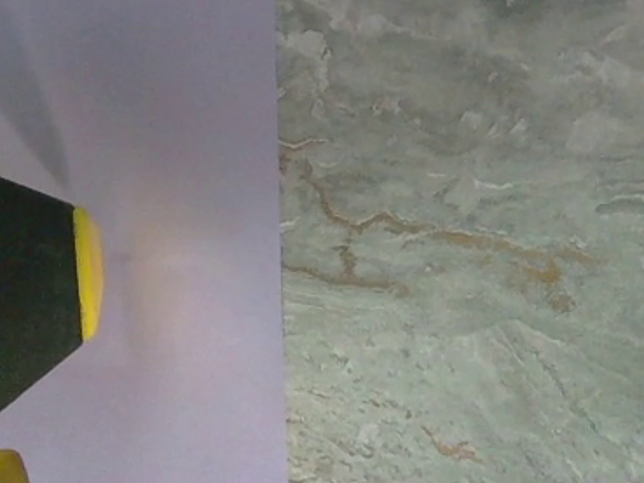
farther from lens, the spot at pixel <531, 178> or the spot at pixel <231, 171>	the spot at pixel <231, 171>
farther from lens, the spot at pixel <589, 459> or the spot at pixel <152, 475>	the spot at pixel <152, 475>
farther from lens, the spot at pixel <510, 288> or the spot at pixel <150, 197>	the spot at pixel <150, 197>
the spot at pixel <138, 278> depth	217 mm
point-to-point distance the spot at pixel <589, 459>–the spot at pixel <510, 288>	41 mm
